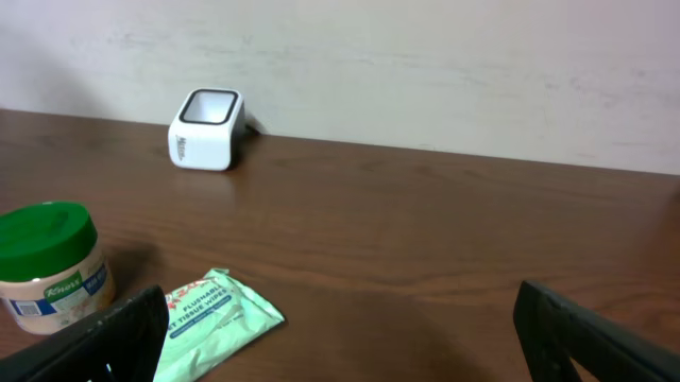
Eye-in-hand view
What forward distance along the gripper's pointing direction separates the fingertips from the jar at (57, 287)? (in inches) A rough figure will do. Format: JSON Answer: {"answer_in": 4}
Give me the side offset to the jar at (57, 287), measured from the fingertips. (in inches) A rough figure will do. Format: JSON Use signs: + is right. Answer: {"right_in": -8}
